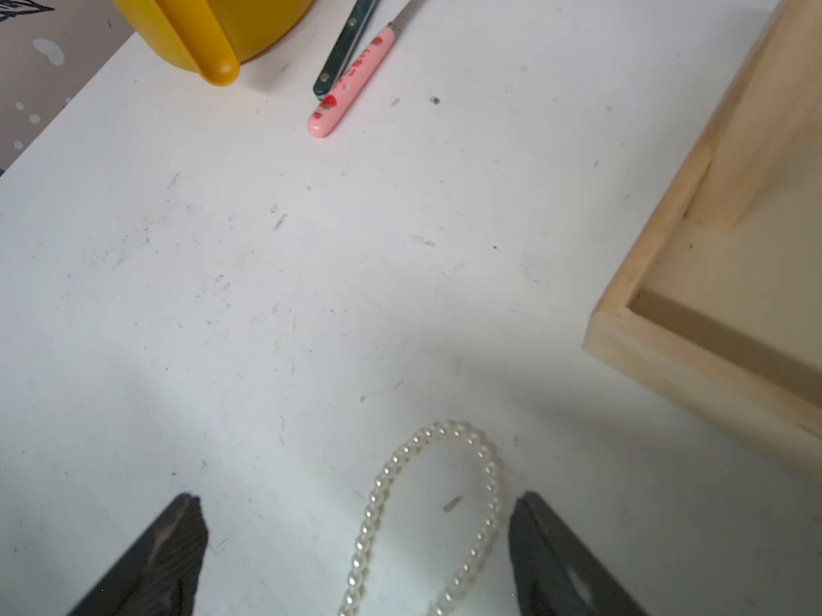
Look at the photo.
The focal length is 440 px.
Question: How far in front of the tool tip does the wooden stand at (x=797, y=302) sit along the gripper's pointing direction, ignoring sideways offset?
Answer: 7.2 centimetres

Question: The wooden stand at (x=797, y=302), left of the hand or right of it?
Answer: Right

